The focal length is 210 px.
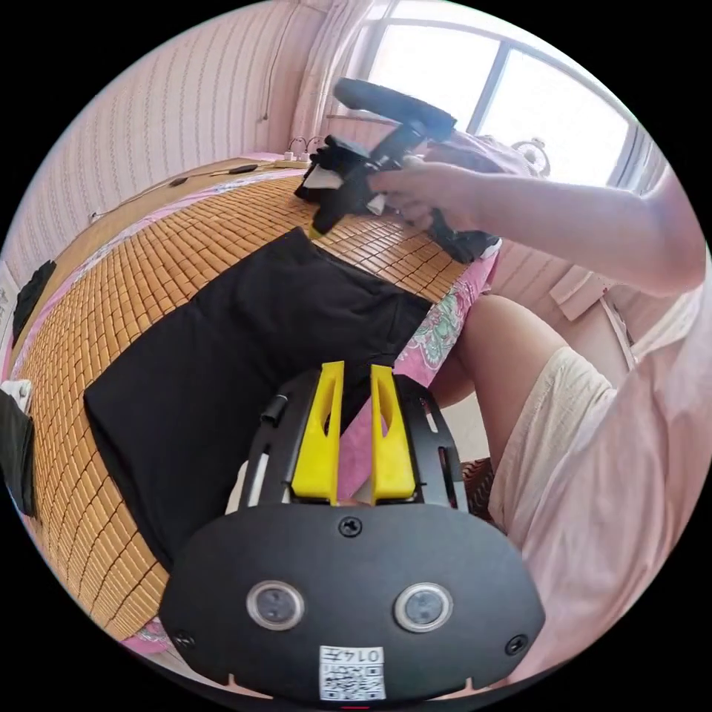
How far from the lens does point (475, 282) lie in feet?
1.388

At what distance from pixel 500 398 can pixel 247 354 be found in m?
0.328

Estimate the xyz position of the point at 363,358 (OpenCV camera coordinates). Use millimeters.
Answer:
(4, -5, 235)

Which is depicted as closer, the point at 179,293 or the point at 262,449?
the point at 262,449

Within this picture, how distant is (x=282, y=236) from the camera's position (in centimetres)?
31.9

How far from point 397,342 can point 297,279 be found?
0.169 metres

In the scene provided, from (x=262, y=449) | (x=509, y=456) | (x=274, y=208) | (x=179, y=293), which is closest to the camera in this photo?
(x=262, y=449)

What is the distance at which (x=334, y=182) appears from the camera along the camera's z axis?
1.327 ft

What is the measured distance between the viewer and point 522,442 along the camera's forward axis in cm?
18.3

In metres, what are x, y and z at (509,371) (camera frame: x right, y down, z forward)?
(0.210, 0.013, 0.247)

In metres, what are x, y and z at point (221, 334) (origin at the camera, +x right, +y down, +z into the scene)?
(-0.166, -0.033, 0.217)

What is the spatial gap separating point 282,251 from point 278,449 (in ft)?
1.102

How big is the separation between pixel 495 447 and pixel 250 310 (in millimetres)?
370

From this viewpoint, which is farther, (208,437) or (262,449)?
(208,437)

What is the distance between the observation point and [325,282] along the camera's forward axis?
28.8 centimetres

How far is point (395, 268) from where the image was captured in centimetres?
34.9

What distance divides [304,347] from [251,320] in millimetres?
79

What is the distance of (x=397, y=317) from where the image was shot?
27.4cm

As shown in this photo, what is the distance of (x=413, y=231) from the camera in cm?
45.8

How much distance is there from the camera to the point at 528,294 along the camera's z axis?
1081 mm

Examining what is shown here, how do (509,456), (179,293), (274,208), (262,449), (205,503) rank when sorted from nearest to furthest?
(262,449) → (205,503) → (509,456) → (179,293) → (274,208)

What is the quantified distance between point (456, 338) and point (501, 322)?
0.277 ft
